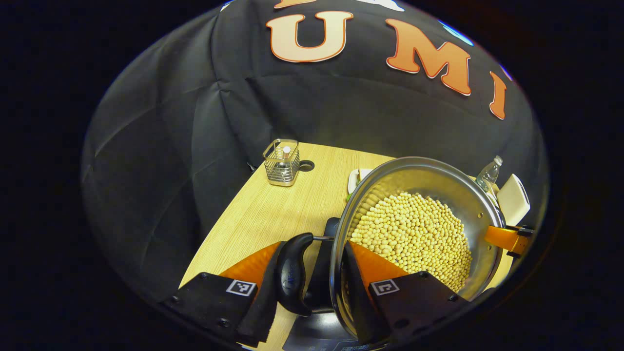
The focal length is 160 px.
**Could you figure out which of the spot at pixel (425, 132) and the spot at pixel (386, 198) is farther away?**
the spot at pixel (425, 132)

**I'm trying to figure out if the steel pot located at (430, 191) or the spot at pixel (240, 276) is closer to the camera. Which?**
the spot at pixel (240, 276)

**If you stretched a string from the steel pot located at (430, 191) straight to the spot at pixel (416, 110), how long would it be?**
approximately 0.458m

